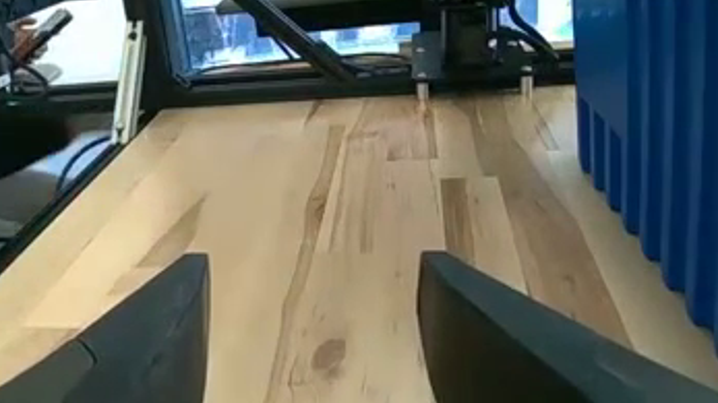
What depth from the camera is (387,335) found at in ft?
1.262

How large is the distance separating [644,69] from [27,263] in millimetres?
431

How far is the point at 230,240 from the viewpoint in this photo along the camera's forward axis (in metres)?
0.491

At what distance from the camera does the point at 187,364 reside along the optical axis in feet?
0.280

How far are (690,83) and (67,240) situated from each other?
1.404ft

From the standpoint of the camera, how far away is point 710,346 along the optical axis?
36.8 centimetres

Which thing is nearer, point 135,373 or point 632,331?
point 135,373

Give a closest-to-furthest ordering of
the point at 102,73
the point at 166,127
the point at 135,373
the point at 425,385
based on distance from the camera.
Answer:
the point at 135,373
the point at 425,385
the point at 166,127
the point at 102,73

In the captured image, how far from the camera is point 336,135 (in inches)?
26.28

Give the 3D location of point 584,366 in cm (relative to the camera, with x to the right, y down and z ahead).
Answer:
(2.2, 1.7, 7.2)

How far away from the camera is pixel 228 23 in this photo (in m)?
0.827

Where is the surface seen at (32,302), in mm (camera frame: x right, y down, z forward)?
(-219, 69, 429)

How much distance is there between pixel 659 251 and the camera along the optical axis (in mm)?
424

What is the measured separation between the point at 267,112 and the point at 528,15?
1.185ft

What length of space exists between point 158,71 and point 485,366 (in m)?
0.761

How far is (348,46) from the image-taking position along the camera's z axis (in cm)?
94.0

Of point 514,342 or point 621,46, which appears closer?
point 514,342

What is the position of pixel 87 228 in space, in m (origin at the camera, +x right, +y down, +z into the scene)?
(-0.220, 0.022, 0.522)

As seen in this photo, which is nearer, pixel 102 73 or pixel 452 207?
pixel 452 207

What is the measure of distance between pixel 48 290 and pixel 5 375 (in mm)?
87

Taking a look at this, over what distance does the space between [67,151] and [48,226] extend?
7.28 inches

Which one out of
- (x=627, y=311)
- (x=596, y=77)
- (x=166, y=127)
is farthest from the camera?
(x=166, y=127)

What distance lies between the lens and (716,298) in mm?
348
